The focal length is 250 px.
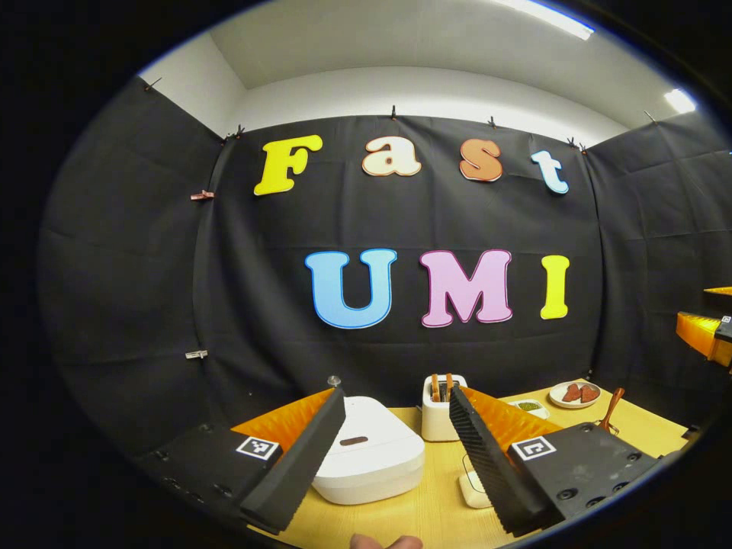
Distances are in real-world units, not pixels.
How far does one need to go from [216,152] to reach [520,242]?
1.470 m

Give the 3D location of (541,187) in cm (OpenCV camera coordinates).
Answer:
(74.2, -44.1, 78.9)

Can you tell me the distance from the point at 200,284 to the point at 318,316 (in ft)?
1.766

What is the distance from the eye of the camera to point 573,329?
731 millimetres

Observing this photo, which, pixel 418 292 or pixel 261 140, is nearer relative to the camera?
pixel 418 292

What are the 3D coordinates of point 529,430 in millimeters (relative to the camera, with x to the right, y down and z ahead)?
(55, 63, 54)

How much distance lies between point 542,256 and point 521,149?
582 mm

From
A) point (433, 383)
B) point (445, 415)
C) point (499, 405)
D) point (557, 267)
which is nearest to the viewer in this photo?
point (499, 405)

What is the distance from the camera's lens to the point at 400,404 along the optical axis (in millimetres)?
805

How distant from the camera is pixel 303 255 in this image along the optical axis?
874 mm

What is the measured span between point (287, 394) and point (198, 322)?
497 millimetres

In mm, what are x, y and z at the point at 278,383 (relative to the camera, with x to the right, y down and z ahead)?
(-368, 496, 858)

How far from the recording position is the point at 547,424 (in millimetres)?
53

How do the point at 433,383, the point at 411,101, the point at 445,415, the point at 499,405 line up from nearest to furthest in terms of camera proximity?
the point at 499,405 < the point at 445,415 < the point at 433,383 < the point at 411,101

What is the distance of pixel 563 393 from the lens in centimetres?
57.0

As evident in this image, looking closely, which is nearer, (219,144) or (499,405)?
(499,405)

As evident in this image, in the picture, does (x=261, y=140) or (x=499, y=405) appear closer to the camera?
(x=499, y=405)

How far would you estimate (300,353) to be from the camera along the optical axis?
0.848 metres

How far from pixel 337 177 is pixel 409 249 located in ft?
1.409

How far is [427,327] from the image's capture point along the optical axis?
0.814 meters

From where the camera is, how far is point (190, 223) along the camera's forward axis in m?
0.823

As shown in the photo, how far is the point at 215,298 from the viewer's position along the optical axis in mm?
872

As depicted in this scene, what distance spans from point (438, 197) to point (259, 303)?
0.812m
